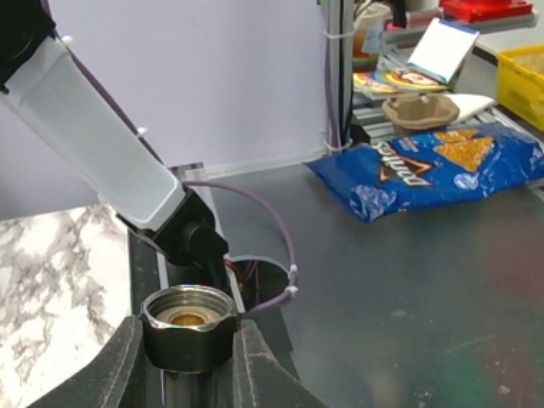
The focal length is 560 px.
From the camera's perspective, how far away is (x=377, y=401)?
0.501 metres

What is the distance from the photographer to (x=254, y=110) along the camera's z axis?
2.816ft

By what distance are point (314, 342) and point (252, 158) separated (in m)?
0.400

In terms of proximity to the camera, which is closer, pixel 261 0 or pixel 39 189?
pixel 261 0

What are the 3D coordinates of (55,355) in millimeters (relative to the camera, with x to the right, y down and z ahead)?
(-229, 160, 561)

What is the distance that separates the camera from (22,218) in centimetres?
79.5

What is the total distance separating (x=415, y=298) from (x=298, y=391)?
54.6 centimetres

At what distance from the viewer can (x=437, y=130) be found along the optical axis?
900mm

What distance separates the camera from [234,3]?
77.8 centimetres

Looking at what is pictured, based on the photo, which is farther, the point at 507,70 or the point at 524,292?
the point at 507,70

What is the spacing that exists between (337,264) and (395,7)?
807mm

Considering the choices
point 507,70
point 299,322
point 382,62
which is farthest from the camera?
point 507,70

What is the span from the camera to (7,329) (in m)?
0.595

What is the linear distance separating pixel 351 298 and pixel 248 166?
334mm

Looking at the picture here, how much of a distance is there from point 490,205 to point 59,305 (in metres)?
0.560

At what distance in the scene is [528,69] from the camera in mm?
2806

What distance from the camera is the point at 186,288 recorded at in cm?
14.4

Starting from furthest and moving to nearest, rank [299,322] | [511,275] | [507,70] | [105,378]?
[507,70], [511,275], [299,322], [105,378]

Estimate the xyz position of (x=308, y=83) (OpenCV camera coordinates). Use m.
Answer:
(0.052, -0.175, 0.856)

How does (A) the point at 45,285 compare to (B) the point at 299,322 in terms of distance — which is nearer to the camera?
(B) the point at 299,322

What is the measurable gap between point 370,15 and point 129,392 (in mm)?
1100

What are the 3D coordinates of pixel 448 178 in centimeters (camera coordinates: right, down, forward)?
(23.0, -3.2, 76.6)

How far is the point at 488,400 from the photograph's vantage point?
0.500m
